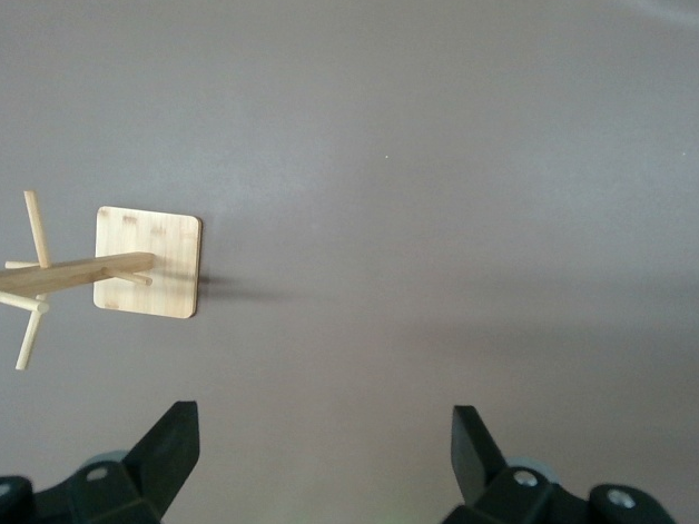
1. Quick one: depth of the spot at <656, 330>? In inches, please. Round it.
25 inches
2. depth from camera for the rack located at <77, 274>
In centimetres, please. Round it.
48 centimetres
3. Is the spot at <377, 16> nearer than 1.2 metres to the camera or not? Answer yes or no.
yes
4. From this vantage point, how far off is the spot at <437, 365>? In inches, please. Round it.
26 inches
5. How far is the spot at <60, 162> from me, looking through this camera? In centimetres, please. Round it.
67 centimetres
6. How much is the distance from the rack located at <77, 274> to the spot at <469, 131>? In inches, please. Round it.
21 inches
